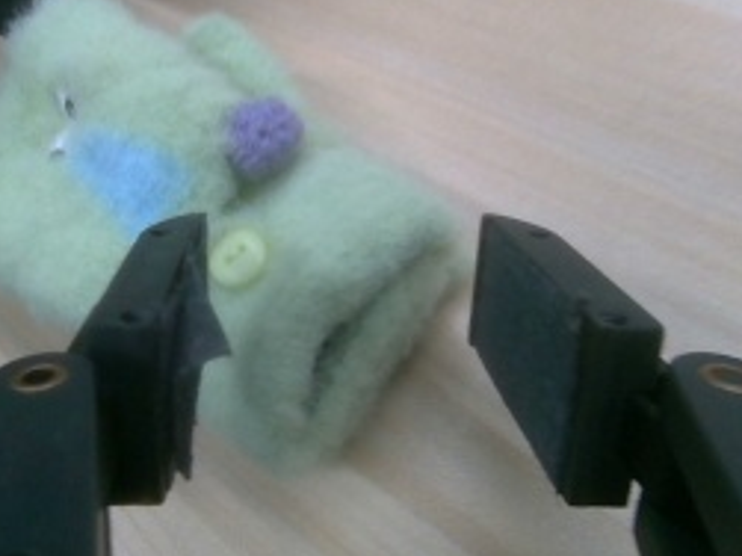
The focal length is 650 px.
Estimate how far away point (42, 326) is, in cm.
16.9
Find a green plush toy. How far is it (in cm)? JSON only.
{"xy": [146, 125], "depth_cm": 13.5}
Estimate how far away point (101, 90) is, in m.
0.138
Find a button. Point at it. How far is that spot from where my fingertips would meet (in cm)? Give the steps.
Where the fingertips would meet: pixel (333, 256), depth ~ 11.2 cm
Button: pixel (237, 258), depth ~ 13.1 cm
Forward = object depth - fingertip depth = 13.1 - 11.2 = 1.9 cm
Right of the fingertips ~ -1.8 cm
Down from the fingertips ~ 0.2 cm
Distance = sqrt(forward**2 + right**2 + down**2) = sqrt(1.9**2 + (-1.8)**2 + 0.2**2) = 2.6 cm
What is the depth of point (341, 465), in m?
0.128
